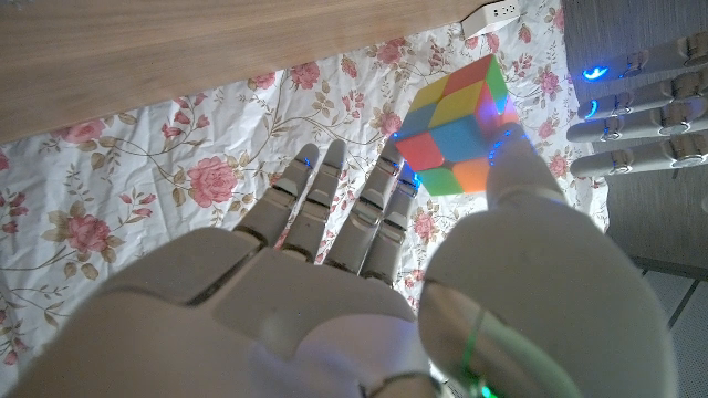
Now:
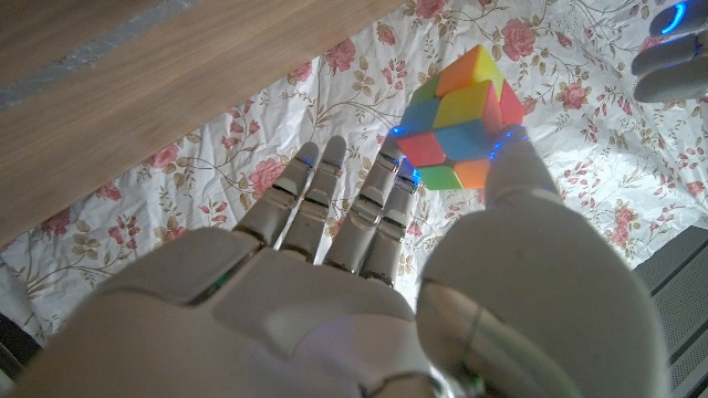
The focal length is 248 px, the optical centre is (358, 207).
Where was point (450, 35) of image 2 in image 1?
[404, 83]
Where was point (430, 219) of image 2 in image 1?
hidden
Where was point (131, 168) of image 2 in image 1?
[32, 135]
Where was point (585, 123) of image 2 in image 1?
hidden
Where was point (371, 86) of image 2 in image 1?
[330, 109]
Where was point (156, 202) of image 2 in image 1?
[60, 182]
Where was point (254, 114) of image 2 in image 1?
[206, 109]
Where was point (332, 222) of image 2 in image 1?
hidden
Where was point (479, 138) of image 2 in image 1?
moved
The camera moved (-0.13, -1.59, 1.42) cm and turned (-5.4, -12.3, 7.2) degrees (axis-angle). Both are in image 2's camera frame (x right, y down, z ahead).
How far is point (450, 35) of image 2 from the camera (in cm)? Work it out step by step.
In image 1: (404, 83)
Lens distortion: small, but non-square pixels can throw off triangulation
Depth ≈ 50.4 cm
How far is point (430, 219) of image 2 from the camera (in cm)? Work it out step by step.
In image 1: hidden, so can't triangulate
Depth ≈ 55.2 cm
